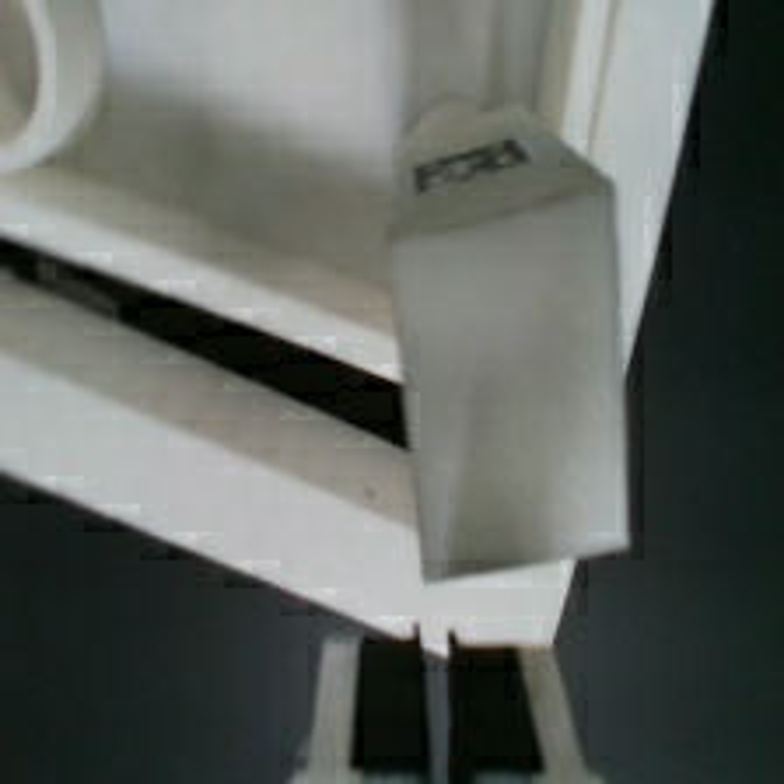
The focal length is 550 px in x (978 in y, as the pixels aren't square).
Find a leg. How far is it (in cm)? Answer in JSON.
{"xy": [512, 369], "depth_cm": 8.2}
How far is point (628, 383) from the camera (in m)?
0.18
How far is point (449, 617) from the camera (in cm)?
16.0
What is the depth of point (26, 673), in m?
0.20
